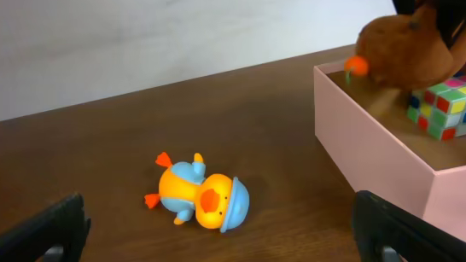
the brown plush toy near (x=399, y=52)/the colourful puzzle cube near (x=451, y=107) closer to jaws ... the brown plush toy
